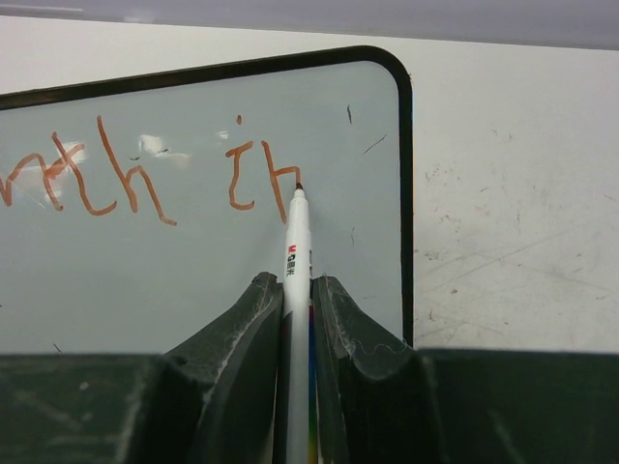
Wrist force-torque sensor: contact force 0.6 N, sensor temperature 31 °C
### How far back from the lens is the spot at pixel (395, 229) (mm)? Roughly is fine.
Approximately 195 mm.

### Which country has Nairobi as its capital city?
Nairobi is the capital city of Kenya.

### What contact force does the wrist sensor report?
The wrist sensor reports a contact force of 0.6 N.

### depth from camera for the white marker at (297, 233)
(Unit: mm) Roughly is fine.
Approximately 155 mm.

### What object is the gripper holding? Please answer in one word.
Marker

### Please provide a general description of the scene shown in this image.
A dark gripper holds a white marker upright against a pale board with a black border and a rounded corner. Orange handwritten letters run across the upper part of the board. A light, scuffed surface is visible to the right of the board.

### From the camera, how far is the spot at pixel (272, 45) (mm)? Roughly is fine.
Approximately 562 mm.

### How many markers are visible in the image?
There is one marker visible.

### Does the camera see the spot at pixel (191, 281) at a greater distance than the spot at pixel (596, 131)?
Nope.

